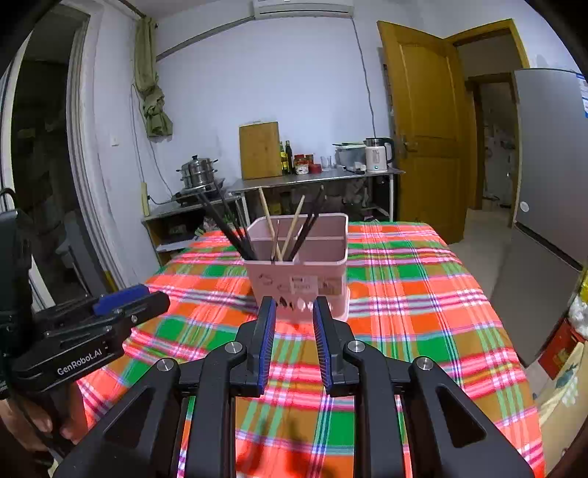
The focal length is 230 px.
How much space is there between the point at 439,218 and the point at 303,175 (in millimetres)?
1225

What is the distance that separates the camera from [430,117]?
1286 millimetres

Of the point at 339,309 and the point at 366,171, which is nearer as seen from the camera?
the point at 339,309

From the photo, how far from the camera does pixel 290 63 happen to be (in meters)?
1.373

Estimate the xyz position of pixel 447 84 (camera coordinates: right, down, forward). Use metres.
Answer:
(1.268, -1.331, 1.147)

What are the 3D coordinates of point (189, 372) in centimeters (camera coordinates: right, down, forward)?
(-3.7, 4.5, 6.6)

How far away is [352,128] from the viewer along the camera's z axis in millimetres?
1633

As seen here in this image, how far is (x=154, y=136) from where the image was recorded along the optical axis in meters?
1.465

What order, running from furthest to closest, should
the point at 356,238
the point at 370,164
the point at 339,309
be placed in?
the point at 370,164, the point at 356,238, the point at 339,309

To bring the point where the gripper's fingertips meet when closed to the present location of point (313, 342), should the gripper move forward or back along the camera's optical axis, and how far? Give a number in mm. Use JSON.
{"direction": "forward", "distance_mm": 169}

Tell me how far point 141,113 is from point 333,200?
170.9 cm

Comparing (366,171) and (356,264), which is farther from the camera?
(366,171)

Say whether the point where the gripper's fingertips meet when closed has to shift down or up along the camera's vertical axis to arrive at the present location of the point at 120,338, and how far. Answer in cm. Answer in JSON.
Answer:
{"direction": "down", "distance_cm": 2.1}

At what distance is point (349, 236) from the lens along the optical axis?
0.593 m

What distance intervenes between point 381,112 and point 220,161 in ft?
4.656

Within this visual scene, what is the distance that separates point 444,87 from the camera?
1.166m

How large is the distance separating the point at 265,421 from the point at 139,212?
154.7 centimetres

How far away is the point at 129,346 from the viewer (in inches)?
11.77

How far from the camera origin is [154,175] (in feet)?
4.833

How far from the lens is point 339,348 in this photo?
0.077 m

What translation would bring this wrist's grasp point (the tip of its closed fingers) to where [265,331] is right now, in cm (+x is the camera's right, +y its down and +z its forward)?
(-1.3, -0.1, -3.8)

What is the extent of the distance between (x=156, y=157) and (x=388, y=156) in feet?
5.957

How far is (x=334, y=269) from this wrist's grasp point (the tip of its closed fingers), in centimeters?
16.1

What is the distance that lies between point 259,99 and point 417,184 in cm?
139.1

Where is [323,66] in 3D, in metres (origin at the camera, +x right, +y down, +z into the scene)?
(0.253, -1.461, 1.391)

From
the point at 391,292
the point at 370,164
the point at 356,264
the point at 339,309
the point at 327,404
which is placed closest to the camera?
the point at 327,404

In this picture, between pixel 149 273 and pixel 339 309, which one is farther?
pixel 149 273
